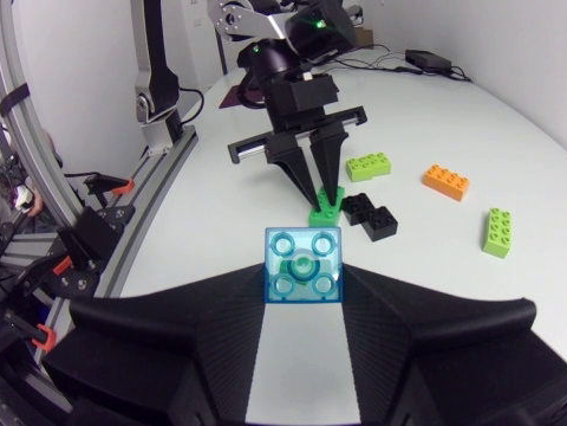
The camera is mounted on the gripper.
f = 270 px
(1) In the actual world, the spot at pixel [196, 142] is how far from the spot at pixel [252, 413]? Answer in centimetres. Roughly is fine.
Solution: Around 52 cm, point to point.
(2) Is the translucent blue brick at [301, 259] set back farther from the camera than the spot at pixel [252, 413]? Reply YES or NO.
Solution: NO
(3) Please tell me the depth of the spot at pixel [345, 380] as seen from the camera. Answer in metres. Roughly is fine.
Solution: Looks like 0.19 m.
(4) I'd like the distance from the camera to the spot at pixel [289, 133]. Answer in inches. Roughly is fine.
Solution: I'd estimate 11 in.
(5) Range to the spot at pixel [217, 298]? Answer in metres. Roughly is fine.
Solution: 0.06 m from the camera.
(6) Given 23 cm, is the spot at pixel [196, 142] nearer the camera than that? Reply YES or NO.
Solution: NO
